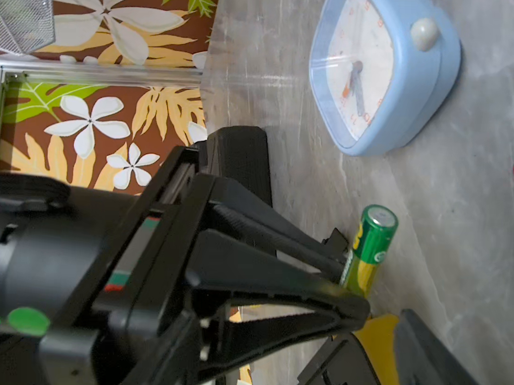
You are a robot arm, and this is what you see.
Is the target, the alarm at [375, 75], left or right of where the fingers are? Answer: Going by the photo, right.
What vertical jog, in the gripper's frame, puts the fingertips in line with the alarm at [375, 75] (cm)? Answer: Go 4.6 centimeters up.
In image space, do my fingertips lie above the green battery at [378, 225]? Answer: No.
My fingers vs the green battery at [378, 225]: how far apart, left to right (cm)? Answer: That's 3.1 centimeters to the right.
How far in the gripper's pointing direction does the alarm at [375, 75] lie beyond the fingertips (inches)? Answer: About 4.6 inches.
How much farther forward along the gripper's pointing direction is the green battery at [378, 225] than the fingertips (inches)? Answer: 1.2 inches from the fingertips.
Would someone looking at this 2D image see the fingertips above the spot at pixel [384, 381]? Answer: Yes.
